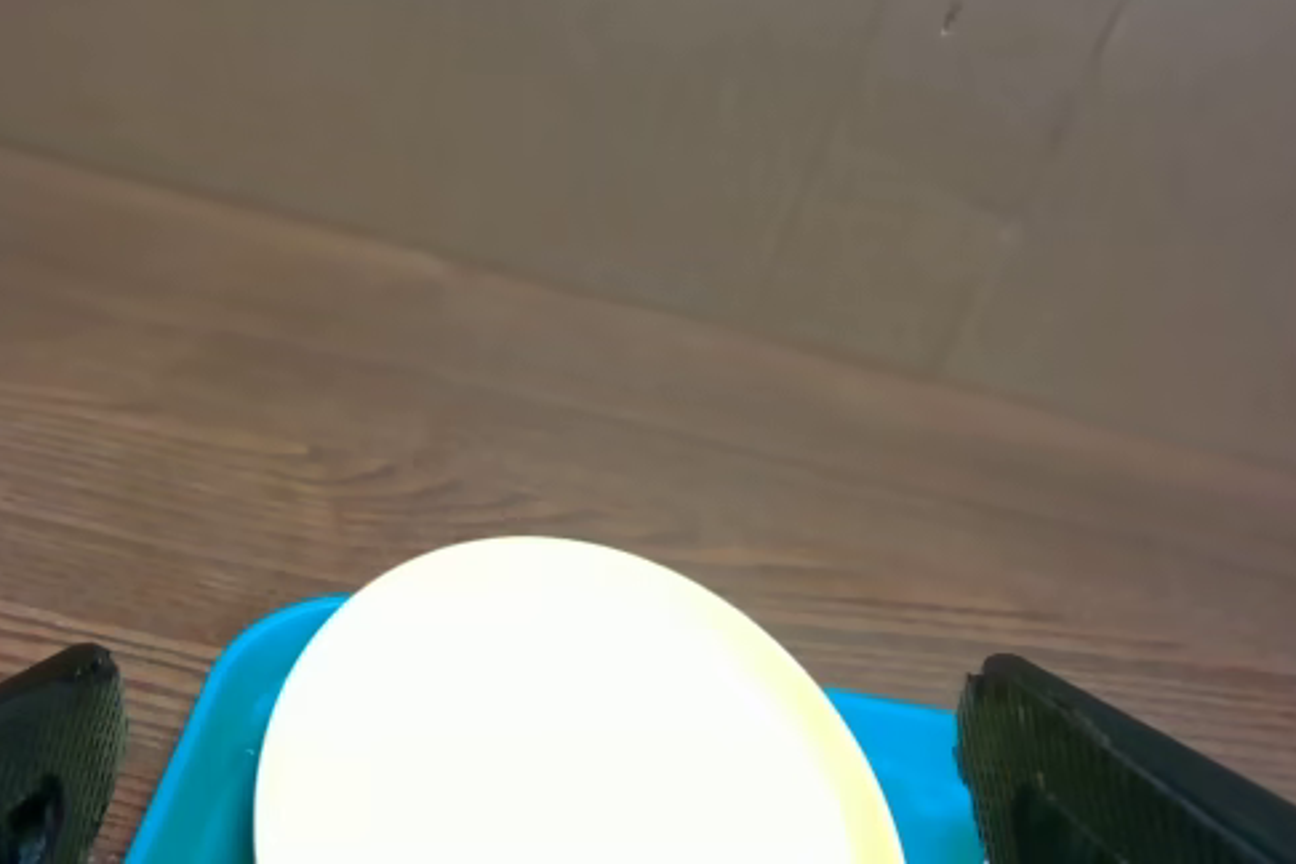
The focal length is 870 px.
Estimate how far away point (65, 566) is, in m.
0.302
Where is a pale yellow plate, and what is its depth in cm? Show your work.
Position in the image: (545, 708)
Opposite edges: (278, 701), (825, 701)
Size in the image = 825 − 278 = 547 px
True size ≈ 17.6 cm
Depth = focal length × true size / size in the image = 870 × 17.6 / 547 = 28.0 cm
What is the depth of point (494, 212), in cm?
60.7
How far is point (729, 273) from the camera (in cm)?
62.2
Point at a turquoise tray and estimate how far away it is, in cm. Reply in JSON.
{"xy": [900, 742], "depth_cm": 32.1}
